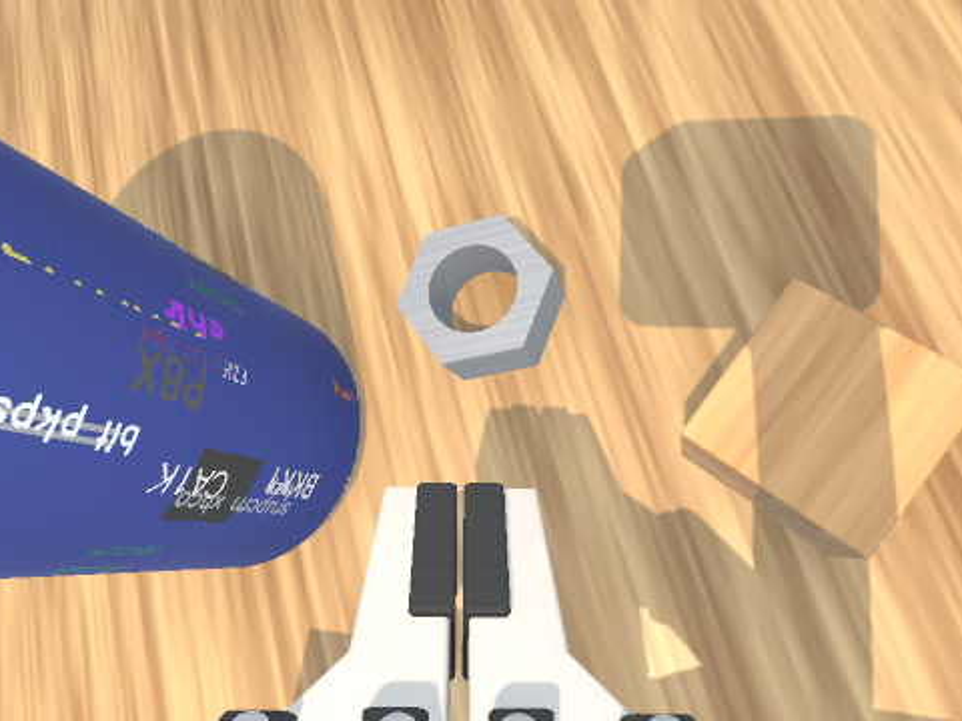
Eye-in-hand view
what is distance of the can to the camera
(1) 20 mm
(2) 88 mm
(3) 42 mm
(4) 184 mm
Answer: 2
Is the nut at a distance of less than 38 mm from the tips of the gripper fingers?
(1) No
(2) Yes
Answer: 1
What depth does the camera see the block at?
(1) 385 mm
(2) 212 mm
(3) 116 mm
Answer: 3
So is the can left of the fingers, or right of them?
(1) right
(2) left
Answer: 2
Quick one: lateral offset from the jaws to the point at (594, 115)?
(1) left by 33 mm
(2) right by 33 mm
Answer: 2
